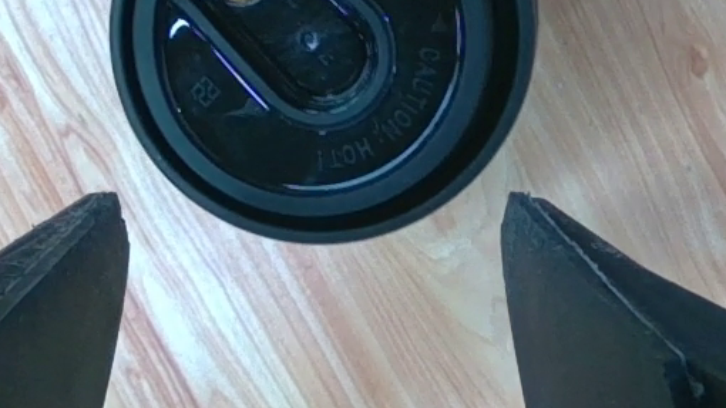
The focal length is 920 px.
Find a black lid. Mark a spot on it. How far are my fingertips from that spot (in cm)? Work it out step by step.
Where the fingertips would meet: pixel (309, 217), depth ≈ 14.9 cm
Black lid: pixel (321, 20), depth ≈ 18.4 cm
Forward = object depth - fingertip depth = 18.4 - 14.9 = 3.5 cm
Right of the fingertips ≈ 0.2 cm
Down from the fingertips ≈ -3.5 cm
Total distance = sqrt(forward^2 + right^2 + down^2) = sqrt(3.5^2 + 0.2^2 + (-3.5)^2) = 5.0 cm
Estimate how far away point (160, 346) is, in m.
0.308
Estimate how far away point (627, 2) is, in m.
0.275
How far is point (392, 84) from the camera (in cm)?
18.1
